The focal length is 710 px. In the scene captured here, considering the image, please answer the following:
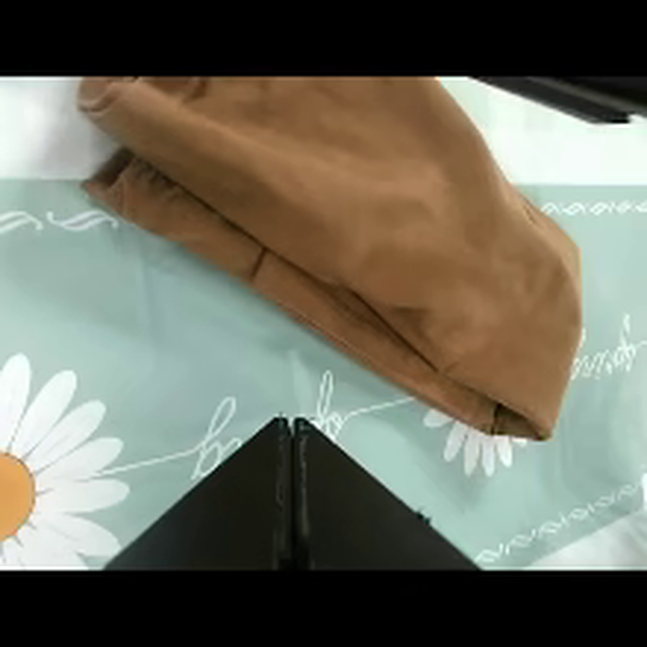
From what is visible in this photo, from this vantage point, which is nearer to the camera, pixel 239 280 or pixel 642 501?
pixel 239 280

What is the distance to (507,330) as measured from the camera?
420 millimetres

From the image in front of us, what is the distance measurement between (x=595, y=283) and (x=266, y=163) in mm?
326

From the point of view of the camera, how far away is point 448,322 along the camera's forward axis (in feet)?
1.308

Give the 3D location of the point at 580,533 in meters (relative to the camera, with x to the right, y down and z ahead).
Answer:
(0.189, 0.155, 0.524)

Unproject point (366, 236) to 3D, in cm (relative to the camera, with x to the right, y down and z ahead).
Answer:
(2.2, -4.4, 36.1)

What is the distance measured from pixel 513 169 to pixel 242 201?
0.237 metres

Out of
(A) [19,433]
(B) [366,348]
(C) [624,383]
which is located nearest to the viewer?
(A) [19,433]

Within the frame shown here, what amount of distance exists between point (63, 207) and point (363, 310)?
6.70 inches

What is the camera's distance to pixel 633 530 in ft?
1.855

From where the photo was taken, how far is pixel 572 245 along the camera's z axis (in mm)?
525

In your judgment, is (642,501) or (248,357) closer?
(248,357)

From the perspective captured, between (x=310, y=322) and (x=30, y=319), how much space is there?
0.144 metres

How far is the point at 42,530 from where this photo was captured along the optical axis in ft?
0.966

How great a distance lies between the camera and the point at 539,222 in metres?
0.495

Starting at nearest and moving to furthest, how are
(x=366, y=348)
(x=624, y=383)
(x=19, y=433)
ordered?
(x=19, y=433) < (x=366, y=348) < (x=624, y=383)

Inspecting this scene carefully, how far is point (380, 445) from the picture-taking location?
1.346ft

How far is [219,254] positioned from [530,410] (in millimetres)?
208

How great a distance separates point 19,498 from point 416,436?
0.752 ft

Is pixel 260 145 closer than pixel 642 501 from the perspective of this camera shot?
Yes

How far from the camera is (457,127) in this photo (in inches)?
15.46

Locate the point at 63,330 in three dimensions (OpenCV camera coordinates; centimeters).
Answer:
(-11.4, 0.3, 30.5)

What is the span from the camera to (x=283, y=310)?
0.376 meters
